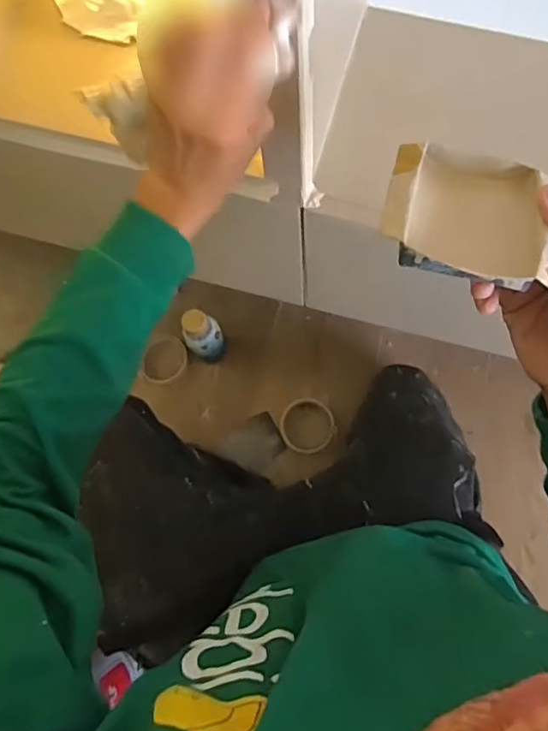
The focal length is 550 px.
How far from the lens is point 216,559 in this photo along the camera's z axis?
0.634 m

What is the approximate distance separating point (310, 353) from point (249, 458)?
0.697 ft

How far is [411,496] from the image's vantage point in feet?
2.242

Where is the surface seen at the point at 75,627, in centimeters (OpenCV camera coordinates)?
(-10.1, 13.3, 31.8)

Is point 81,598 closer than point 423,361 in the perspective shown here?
Yes

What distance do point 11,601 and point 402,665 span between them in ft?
0.640

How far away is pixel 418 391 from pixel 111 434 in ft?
1.534

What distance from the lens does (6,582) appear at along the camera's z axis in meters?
0.304

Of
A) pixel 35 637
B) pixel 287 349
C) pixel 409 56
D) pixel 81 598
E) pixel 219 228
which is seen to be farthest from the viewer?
pixel 287 349

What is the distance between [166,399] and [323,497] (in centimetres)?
42.3

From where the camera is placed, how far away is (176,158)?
14.04 inches

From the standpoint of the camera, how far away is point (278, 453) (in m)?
0.989

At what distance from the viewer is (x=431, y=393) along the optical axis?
0.858m

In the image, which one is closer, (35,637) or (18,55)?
(35,637)

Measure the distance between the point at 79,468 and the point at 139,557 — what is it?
24.4cm

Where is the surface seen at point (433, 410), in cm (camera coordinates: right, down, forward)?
(24.0, 6.1, 81.5)

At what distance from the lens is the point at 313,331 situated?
101.0 centimetres

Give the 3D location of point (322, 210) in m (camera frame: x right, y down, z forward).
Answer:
(0.053, -0.167, 0.562)

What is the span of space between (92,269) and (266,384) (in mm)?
657

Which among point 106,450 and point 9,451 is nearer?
point 9,451

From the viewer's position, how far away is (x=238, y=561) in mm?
643

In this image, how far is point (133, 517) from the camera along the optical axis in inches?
23.71

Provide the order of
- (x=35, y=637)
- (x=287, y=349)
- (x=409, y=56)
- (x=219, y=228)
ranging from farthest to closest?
1. (x=287, y=349)
2. (x=219, y=228)
3. (x=409, y=56)
4. (x=35, y=637)
